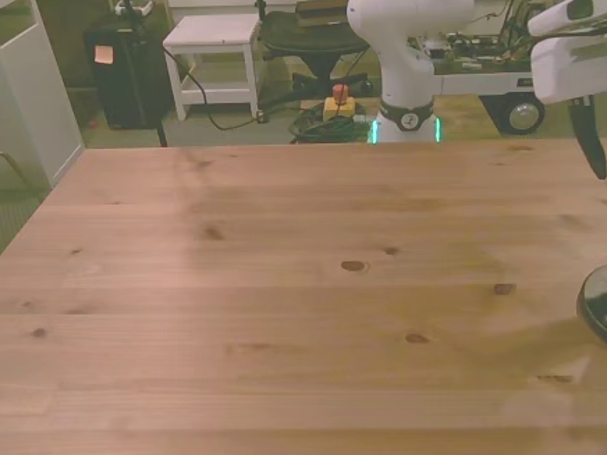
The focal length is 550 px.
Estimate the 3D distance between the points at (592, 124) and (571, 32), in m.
0.11
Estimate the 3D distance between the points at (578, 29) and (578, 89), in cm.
6.5
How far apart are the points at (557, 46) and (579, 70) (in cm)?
4.0
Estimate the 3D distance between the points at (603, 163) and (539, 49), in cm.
15.0
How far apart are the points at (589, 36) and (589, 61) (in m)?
0.03
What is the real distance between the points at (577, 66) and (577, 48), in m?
0.02
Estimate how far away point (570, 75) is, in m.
0.61
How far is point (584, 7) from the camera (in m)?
0.59
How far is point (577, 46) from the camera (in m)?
0.61
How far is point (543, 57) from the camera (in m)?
0.61
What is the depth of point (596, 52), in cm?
61.3
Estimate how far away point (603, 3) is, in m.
0.59
